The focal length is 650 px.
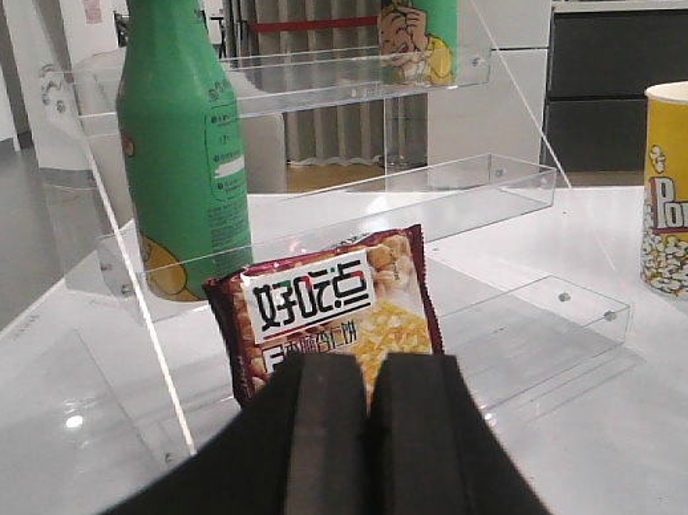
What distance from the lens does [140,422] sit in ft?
1.474

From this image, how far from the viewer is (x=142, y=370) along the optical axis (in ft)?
1.680

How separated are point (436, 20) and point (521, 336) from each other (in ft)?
0.856

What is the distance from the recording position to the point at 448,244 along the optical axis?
729mm

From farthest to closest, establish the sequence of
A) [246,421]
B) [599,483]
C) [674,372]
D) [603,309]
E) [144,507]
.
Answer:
[603,309]
[674,372]
[599,483]
[246,421]
[144,507]

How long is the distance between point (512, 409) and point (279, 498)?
389 millimetres

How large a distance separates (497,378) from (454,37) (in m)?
0.273

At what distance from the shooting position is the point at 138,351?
54.1cm

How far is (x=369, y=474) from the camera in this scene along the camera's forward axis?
0.083m

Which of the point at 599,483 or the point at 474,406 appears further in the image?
the point at 599,483

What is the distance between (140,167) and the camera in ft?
1.186

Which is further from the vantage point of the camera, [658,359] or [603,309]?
[603,309]

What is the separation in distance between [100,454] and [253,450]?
0.377 meters

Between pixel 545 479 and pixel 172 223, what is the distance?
0.258m

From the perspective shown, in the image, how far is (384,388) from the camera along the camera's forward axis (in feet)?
0.327

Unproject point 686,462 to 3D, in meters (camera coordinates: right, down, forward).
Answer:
(0.202, 0.121, 0.381)

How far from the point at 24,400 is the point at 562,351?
40.1cm

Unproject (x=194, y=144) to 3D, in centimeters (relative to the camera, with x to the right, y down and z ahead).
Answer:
(-8.0, -6.1, 35.3)

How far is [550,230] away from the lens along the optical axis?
75.9 centimetres

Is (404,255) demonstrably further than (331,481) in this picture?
Yes

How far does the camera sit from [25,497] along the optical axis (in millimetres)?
387

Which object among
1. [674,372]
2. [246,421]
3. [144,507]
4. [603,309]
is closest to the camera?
[144,507]

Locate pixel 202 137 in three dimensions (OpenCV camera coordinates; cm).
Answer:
(-7.6, -6.5, 35.3)
